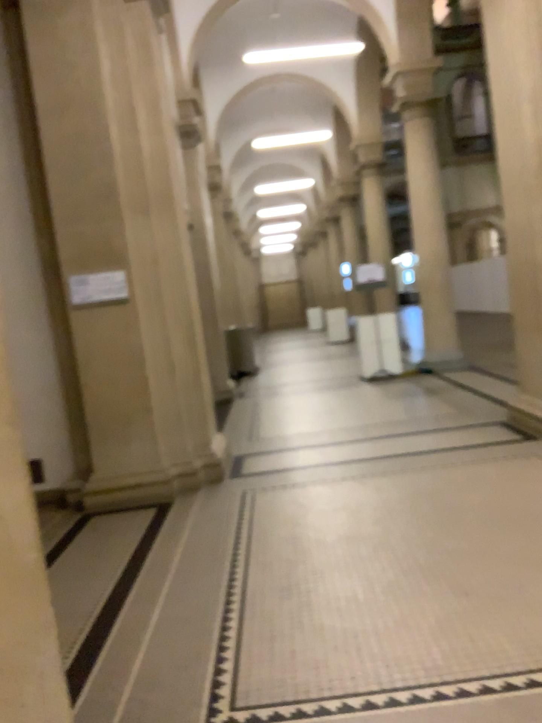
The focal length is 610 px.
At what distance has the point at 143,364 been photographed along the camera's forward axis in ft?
15.8

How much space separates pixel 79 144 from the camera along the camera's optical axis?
15.2ft

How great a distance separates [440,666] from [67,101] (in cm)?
443

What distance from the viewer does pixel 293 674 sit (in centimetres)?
233

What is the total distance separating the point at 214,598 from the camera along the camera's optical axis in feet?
9.88

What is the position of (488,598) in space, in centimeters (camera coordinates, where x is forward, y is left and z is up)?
(267, -94, -104)

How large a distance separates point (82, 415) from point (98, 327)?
0.71 metres

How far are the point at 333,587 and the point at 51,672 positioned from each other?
5.47 feet

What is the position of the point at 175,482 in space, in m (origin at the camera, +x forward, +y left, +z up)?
(4.97, 0.79, -1.00)

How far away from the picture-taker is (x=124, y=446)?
15.9 feet

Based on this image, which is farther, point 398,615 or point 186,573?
point 186,573

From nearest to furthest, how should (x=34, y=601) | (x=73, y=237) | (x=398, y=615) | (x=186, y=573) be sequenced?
(x=34, y=601) → (x=398, y=615) → (x=186, y=573) → (x=73, y=237)

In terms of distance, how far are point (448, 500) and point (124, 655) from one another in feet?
7.29

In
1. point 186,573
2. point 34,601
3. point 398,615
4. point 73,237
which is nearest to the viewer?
point 34,601

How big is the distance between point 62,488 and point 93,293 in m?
1.54

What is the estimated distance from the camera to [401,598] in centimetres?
276

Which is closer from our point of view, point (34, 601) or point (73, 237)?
point (34, 601)

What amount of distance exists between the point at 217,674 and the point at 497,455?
3.08 meters

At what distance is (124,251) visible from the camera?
15.6 feet

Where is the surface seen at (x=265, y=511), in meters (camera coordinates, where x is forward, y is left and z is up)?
(4.18, 0.05, -1.04)

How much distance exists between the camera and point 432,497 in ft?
13.2

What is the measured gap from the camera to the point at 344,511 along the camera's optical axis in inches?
156

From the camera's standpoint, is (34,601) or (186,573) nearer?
(34,601)
